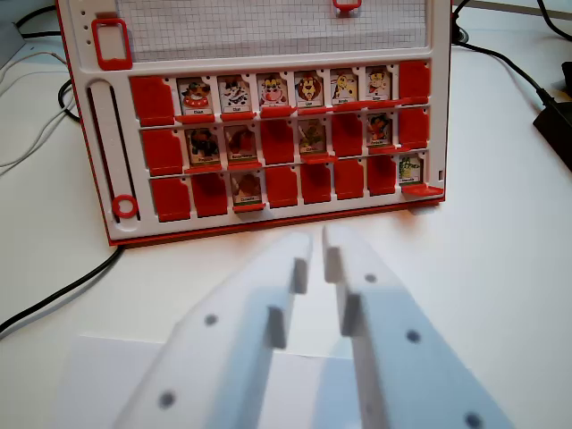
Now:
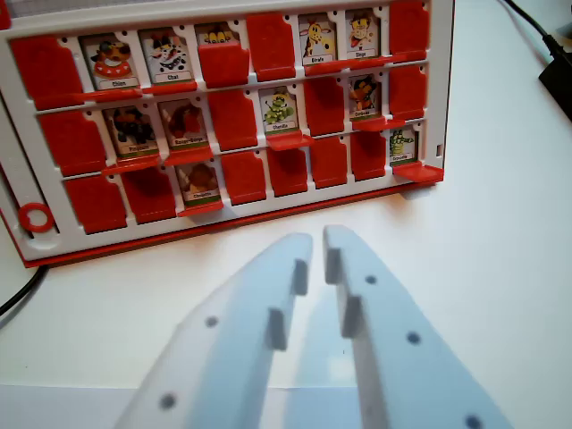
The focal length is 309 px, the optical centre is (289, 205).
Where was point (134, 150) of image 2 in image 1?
[202, 161]
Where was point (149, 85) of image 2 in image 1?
[220, 113]
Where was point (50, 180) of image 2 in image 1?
[140, 178]
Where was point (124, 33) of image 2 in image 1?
[208, 77]
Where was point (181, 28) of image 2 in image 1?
[247, 75]
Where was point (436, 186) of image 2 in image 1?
[440, 205]
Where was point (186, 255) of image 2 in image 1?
[231, 246]
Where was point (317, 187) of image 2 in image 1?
[339, 198]
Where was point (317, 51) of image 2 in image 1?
[343, 95]
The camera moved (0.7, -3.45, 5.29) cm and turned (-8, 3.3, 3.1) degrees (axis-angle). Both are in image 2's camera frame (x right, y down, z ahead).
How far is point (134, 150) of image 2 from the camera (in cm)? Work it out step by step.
In image 1: (202, 161)
Lens distortion: small
Without the rotation = (202, 161) rotated by (8, -3.3, -3.1) degrees = (176, 120)
Shift in x = 176 - 134 = 42 px
Pixels from centre = 176 - 289 = -113 px
Depth = (focal length * move right - pixels from centre * move ahead) / shift = (309 * 0.7 - (-113) * 5.29) / 42 = (216.3 - (-597.77)) / 42 = 814.07 / 42 = 19.4 cm
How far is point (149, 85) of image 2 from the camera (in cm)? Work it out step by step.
In image 1: (220, 113)
Lens distortion: small
Without the rotation = (220, 113) rotated by (8, -3.3, -3.1) degrees = (190, 67)
Shift in x = 190 - 149 = 41 px
Pixels from centre = 190 - 289 = -99 px
Depth = (focal length * move right - pixels from centre * move ahead) / shift = (309 * 0.7 - (-99) * 5.29) / 41 = (216.3 - (-523.71)) / 41 = 740.01 / 41 = 18.0 cm
